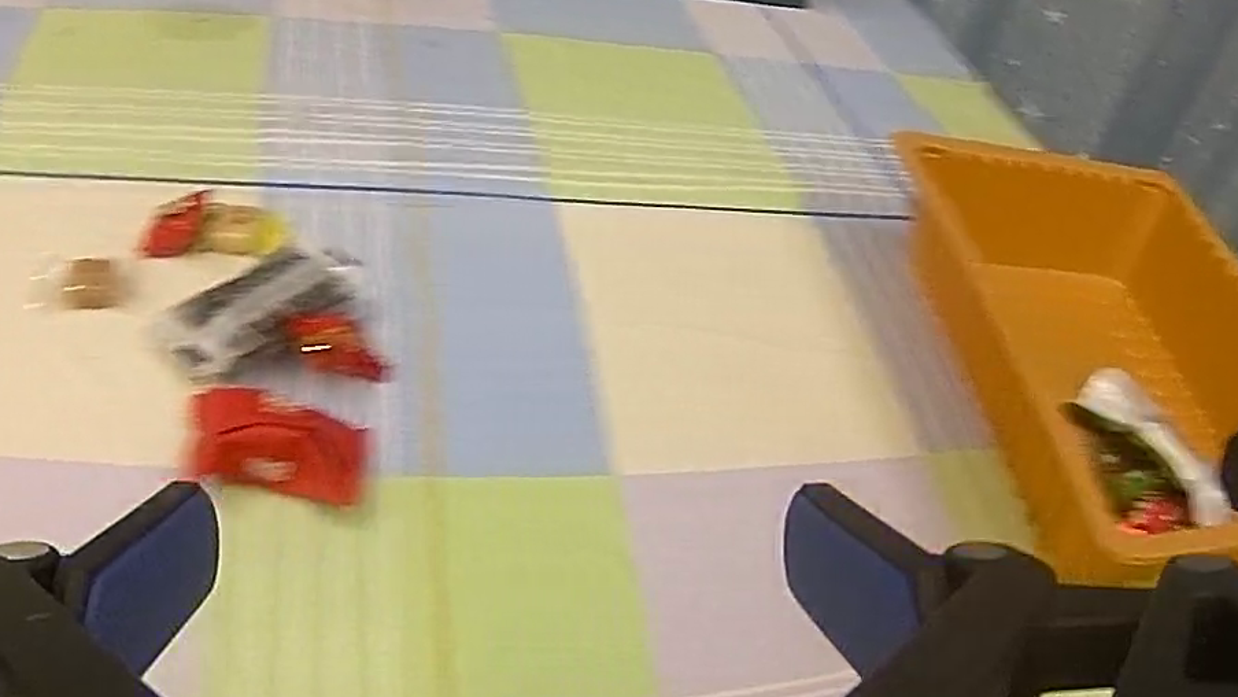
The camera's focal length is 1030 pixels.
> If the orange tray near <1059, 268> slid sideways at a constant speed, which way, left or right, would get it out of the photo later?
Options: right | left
left
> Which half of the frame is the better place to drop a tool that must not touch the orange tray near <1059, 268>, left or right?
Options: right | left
left
